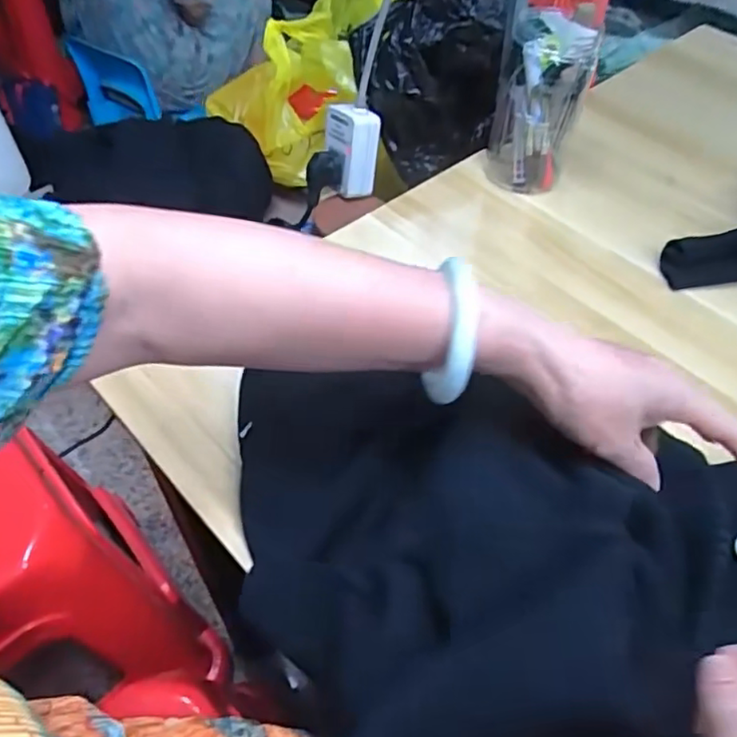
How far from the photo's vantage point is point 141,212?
279mm

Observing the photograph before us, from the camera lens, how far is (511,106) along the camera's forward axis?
0.609 meters

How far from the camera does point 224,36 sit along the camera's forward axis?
1612 mm

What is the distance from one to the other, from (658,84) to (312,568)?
2.538 feet

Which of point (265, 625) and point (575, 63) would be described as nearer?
point (265, 625)

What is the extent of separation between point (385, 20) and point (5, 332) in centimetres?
57.7

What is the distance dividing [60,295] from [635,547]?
0.266 metres

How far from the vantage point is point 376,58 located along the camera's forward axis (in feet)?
2.069

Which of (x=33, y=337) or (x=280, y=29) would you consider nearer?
(x=33, y=337)

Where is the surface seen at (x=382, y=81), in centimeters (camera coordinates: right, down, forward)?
(1.5, -29.5, 63.5)

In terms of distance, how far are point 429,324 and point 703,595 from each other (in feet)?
0.598

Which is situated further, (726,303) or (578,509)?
(726,303)

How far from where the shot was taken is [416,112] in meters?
0.658

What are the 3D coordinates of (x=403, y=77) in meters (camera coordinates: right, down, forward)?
(0.036, -0.294, 0.622)

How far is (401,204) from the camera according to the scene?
627 millimetres

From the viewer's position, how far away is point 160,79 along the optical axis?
1.517 m

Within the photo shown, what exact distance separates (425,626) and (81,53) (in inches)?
65.69

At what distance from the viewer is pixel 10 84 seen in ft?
5.670

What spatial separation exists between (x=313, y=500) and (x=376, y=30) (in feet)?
1.646

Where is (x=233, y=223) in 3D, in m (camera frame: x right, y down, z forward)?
(-0.063, -0.067, 0.286)

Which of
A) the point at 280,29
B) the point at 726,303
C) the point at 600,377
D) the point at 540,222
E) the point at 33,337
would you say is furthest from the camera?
the point at 280,29

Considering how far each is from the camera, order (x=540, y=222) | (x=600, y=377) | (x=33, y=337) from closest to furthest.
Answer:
(x=33, y=337)
(x=600, y=377)
(x=540, y=222)

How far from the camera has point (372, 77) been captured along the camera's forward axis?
638mm
